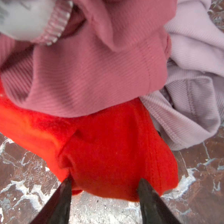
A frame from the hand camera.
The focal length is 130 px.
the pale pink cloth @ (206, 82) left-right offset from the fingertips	right by 10cm
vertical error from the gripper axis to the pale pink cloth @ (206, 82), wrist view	up by 5cm
